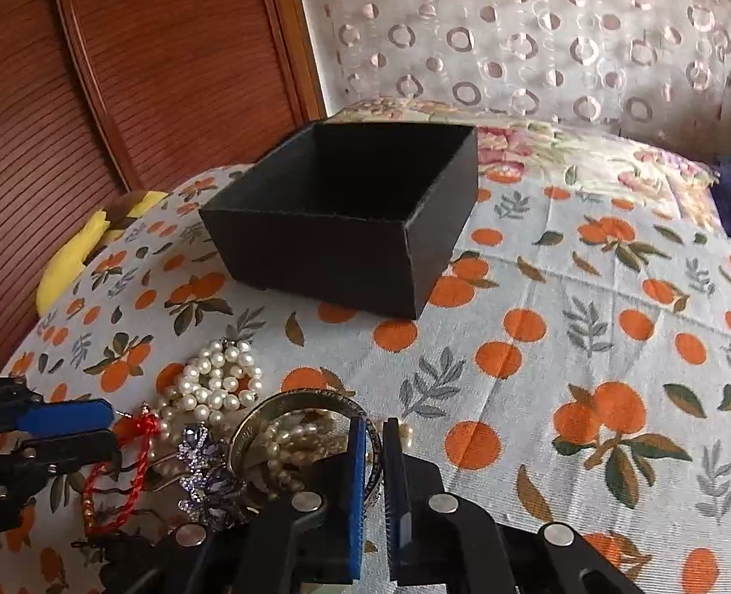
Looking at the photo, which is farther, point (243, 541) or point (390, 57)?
point (390, 57)

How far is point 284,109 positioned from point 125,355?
1.235 m

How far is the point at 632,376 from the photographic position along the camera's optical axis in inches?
5.23

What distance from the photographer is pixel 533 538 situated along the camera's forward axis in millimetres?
64

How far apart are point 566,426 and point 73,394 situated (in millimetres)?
289

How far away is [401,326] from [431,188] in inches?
2.65

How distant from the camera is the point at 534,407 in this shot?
0.135 metres

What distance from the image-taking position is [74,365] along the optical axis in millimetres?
210

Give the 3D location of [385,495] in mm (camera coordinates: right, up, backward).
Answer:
(5, -49, -82)

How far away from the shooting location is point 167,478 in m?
0.138

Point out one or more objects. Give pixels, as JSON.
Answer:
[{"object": "silver bangle", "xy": [309, 402]}, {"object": "black box", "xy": [352, 216]}]

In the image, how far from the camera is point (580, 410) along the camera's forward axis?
0.129m

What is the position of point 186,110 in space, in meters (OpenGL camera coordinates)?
(-0.495, 0.531, -0.852)

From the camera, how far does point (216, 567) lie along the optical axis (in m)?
0.058

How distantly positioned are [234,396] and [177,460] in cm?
4.1

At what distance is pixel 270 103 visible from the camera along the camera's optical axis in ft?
3.726

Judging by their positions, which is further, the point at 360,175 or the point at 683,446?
the point at 360,175

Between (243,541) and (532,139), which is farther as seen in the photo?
(532,139)
